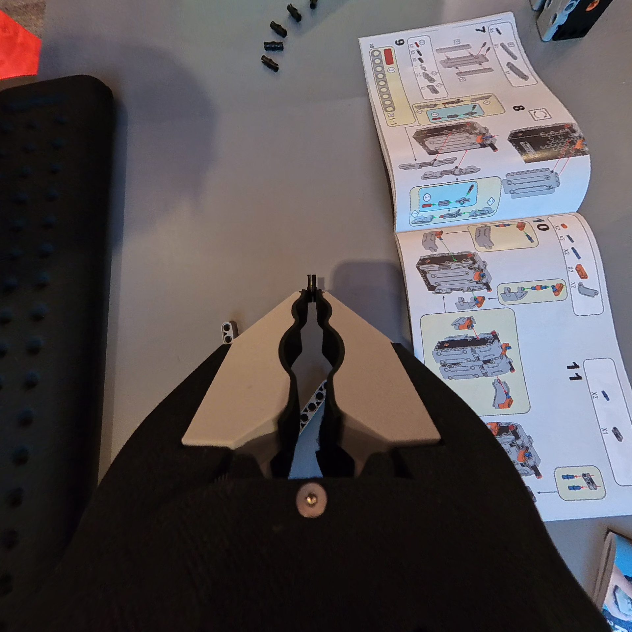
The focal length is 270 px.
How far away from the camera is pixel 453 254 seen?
177 mm

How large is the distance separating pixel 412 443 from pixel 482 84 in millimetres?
269

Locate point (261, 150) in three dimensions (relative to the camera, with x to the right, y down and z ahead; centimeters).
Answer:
(-4.3, -13.2, 21.1)

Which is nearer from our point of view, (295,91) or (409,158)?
(409,158)

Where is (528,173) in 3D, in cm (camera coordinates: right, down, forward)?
(13.8, -9.2, 17.2)

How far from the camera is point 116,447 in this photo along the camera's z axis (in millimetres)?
175

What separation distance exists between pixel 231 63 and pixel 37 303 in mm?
244

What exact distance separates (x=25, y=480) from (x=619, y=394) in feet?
1.163

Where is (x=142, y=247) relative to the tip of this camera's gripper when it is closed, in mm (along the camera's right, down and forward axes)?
(-130, -39, 49)

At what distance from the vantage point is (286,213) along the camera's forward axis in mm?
200

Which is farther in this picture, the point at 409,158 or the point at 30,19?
the point at 30,19

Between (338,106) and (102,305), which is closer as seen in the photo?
(102,305)

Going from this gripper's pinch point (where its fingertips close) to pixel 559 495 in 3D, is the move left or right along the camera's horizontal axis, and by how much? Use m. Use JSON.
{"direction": "right", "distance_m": 0.141}

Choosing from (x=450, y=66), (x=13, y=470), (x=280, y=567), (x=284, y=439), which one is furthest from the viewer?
(x=450, y=66)

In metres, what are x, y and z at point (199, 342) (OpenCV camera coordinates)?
(-0.081, 0.019, 0.185)

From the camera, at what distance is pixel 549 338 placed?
0.549ft

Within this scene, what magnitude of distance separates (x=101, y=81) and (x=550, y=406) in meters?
0.405

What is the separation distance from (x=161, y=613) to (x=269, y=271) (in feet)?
0.563

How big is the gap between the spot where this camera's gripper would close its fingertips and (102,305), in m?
0.156

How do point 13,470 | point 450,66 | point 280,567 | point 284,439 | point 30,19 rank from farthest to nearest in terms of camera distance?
point 30,19
point 450,66
point 13,470
point 284,439
point 280,567

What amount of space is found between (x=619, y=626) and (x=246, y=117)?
0.397 metres

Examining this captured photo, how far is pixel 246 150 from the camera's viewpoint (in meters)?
0.212

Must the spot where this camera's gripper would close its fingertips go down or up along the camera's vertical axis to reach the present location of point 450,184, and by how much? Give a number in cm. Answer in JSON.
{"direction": "up", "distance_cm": 7.3}

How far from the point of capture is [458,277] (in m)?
0.174

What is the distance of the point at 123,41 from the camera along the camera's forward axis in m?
0.241

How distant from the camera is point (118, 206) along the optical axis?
0.210 metres

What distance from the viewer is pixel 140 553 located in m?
0.044
